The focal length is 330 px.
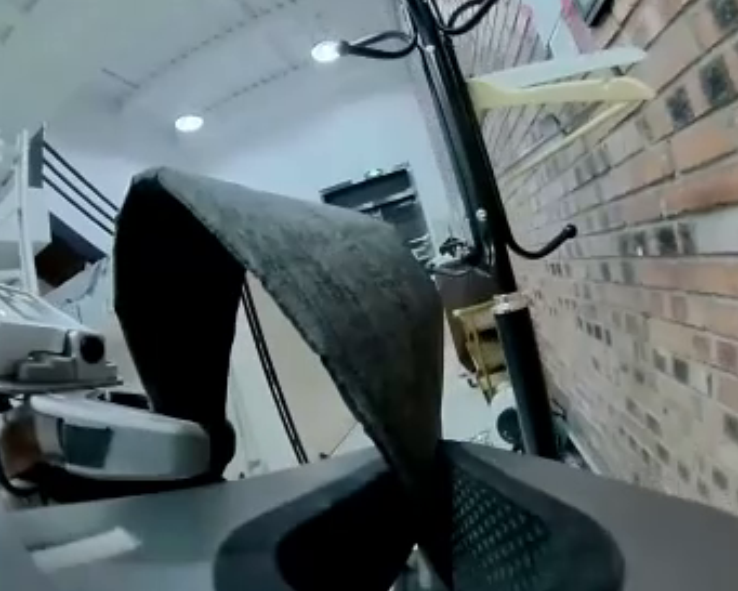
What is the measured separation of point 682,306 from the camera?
1.219ft

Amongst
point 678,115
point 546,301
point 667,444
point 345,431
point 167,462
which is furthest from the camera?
point 345,431

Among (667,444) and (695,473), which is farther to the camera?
(667,444)

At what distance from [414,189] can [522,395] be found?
5365mm

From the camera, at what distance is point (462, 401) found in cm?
231.7

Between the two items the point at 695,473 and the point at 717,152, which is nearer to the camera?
the point at 717,152

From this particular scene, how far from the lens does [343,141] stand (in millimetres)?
5444

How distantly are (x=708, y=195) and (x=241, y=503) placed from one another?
51.9cm

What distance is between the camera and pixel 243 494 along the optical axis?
0.238ft

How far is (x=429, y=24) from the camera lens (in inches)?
14.35

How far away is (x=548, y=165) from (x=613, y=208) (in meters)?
0.322

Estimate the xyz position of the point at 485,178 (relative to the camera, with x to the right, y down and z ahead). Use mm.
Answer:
(145, -150, 381)

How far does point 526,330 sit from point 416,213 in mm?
5253

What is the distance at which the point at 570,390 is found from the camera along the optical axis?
1131 mm

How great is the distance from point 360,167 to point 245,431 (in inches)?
183.09

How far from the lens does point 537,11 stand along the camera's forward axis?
0.502 m

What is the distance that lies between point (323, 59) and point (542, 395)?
6.659m

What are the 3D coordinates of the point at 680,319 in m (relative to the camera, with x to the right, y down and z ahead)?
(0.502, 0.044, 0.383)

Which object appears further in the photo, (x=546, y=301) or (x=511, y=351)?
(x=546, y=301)

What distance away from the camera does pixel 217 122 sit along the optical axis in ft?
19.041

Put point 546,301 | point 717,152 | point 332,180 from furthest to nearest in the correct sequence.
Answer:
point 332,180, point 546,301, point 717,152

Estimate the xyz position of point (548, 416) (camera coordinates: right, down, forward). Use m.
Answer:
(0.242, 0.172, 0.390)

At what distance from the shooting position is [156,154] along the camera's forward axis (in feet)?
17.845
